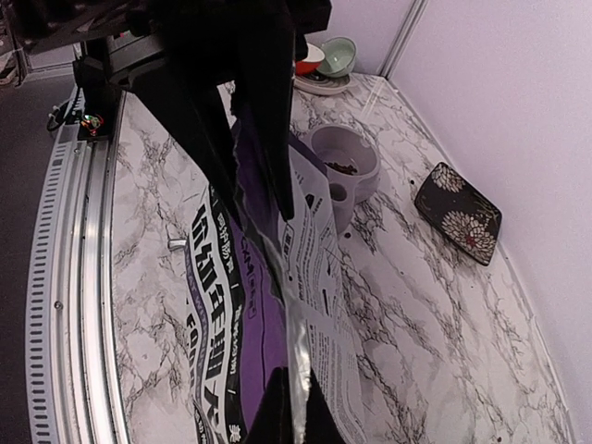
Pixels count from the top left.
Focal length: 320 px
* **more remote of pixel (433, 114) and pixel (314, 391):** Pixel (433, 114).
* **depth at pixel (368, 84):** 81 centimetres.
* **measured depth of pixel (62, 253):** 36 centimetres.
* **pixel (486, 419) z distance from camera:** 36 centimetres.
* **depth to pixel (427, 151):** 70 centimetres.
